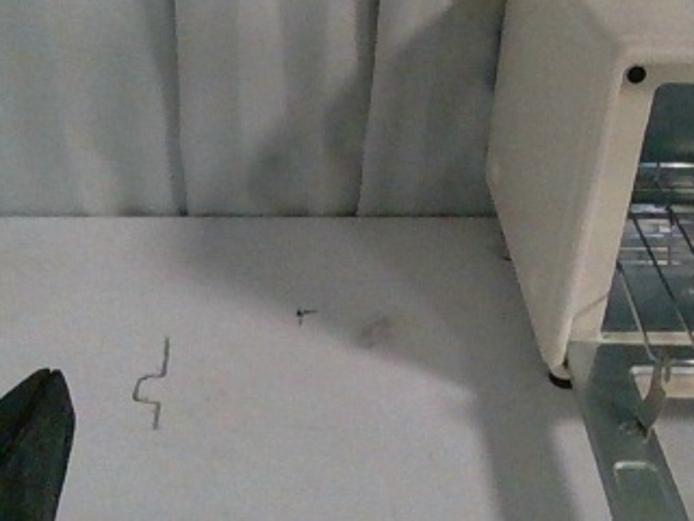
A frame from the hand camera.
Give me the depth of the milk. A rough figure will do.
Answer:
No milk in this image
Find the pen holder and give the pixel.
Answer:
No pen holder in view
Given the point at (586, 187) and the point at (161, 367), return the one farther from the camera.
Answer:
The point at (161, 367)
I'm wondering how far the oven @ (567, 137) is from the point at (471, 294). A rough figure will do.
Answer:
~16cm
